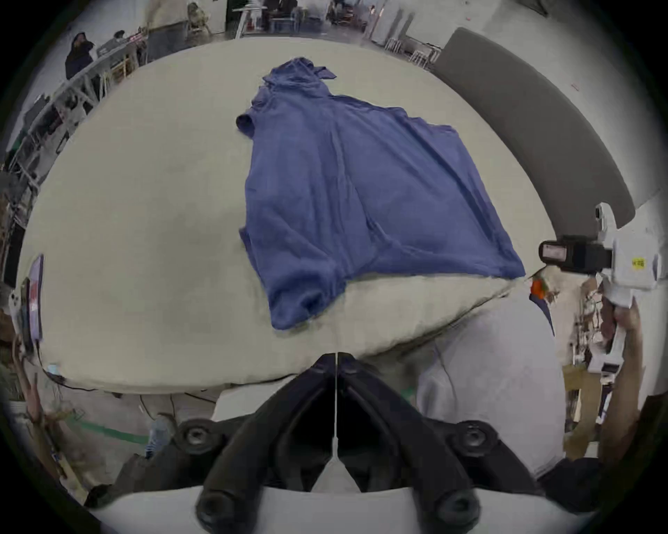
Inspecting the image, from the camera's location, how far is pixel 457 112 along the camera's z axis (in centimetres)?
54.8
